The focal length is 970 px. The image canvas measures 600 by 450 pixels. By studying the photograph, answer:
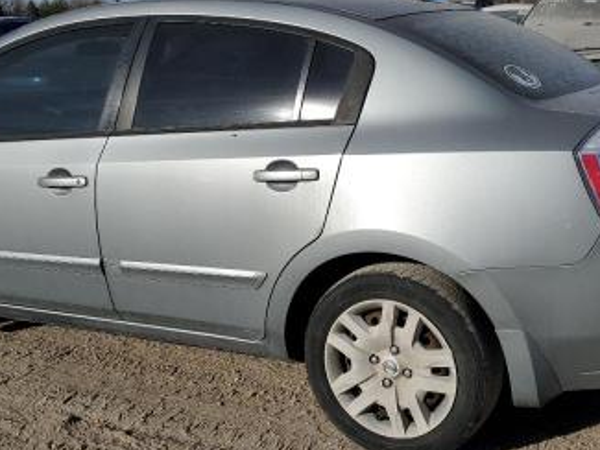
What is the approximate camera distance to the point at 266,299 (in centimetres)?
357

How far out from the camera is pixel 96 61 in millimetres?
4028

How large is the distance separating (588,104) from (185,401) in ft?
6.45

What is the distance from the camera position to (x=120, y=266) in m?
3.86

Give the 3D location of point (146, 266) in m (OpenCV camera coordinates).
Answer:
(-0.60, 0.16, 3.79)

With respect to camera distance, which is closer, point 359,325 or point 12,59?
point 359,325

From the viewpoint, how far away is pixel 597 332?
3114 millimetres

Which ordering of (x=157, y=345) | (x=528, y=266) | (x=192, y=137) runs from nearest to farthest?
(x=528, y=266) → (x=192, y=137) → (x=157, y=345)

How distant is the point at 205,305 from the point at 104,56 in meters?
1.15

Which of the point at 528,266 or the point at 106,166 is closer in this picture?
the point at 528,266

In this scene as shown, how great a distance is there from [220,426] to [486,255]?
1299 millimetres

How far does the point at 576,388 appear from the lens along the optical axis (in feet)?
10.6

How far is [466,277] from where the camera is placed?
319cm

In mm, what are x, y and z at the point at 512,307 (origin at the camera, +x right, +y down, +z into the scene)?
(690, 267, 3160)

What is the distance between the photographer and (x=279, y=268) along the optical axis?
349cm

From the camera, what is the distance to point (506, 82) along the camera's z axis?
3413mm

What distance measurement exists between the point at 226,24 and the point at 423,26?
0.76 m

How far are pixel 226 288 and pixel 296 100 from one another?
75 centimetres

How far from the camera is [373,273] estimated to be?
334 cm

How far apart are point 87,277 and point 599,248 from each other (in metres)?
2.04

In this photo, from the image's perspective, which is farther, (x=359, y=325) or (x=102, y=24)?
(x=102, y=24)

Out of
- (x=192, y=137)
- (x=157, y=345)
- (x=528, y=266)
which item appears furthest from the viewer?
(x=157, y=345)

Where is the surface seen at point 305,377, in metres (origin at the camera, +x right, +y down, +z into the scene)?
(0.02, 0.67, 4.25)
